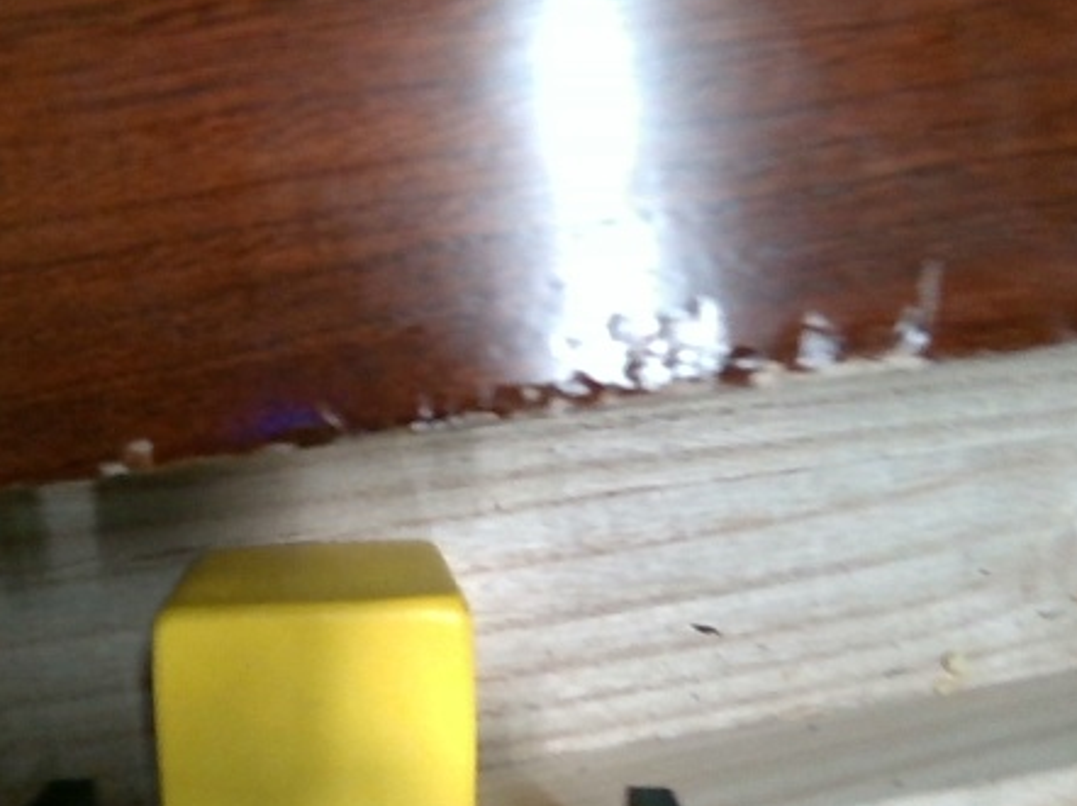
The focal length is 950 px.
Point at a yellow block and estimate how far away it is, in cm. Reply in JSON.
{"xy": [310, 724], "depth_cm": 15.4}
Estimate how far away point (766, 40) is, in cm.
10.3
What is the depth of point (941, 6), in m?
0.105
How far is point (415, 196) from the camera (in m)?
0.102
